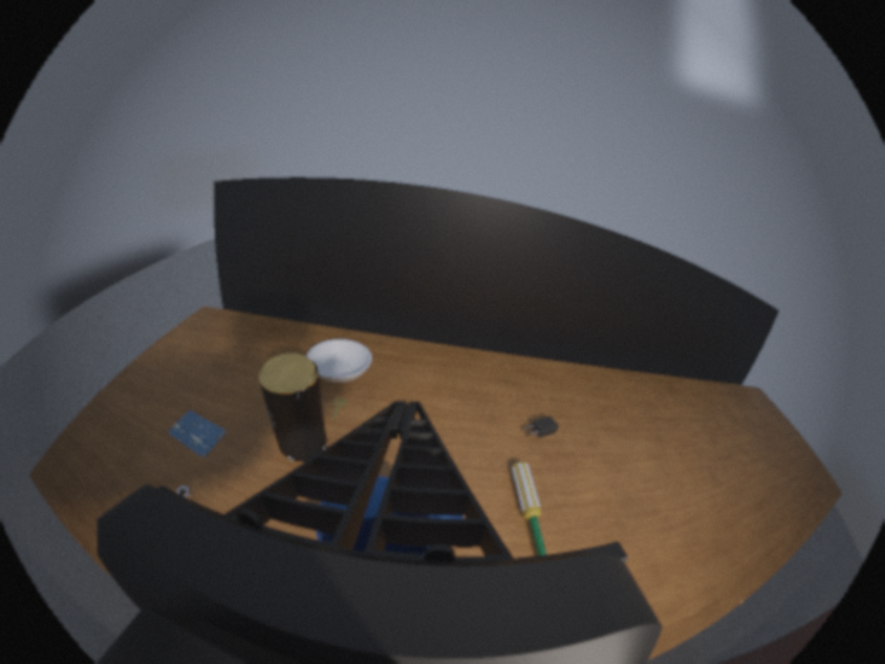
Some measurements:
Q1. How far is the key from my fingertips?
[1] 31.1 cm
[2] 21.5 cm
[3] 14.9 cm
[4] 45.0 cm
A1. 1

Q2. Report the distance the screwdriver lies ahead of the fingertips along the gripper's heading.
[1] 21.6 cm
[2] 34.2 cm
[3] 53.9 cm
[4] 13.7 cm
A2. 4

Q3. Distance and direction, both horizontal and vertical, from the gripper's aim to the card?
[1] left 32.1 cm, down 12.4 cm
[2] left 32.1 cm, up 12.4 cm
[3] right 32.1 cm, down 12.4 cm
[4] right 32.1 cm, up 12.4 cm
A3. 1

